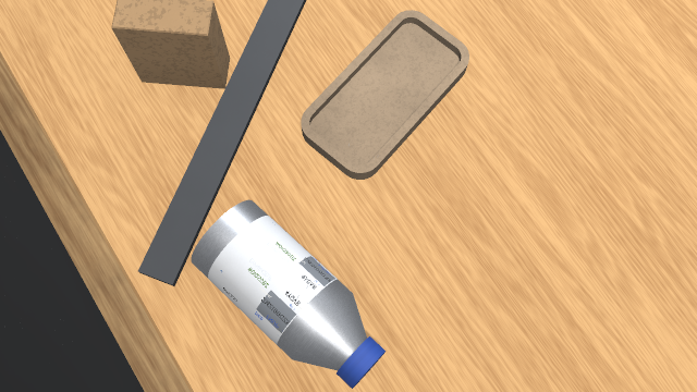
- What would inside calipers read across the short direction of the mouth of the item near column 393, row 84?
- 0.052 m
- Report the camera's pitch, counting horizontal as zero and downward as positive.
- 72 degrees
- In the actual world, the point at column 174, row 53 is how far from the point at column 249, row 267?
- 0.153 m
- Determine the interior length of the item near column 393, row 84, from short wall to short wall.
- 0.114 m
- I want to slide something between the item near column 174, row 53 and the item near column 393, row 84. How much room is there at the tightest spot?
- 0.061 m
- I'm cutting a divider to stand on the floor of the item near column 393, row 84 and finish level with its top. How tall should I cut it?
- 0.008 m
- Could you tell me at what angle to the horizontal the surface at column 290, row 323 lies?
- 31 degrees
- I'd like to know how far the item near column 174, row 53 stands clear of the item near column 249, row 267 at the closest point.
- 0.096 m
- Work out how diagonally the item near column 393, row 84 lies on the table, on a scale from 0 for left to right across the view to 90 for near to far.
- 49 degrees
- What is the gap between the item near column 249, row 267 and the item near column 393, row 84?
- 0.061 m
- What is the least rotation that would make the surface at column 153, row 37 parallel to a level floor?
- 90 degrees
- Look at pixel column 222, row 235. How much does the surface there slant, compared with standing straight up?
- 82 degrees
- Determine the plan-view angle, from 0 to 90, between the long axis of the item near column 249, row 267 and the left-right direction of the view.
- 43 degrees
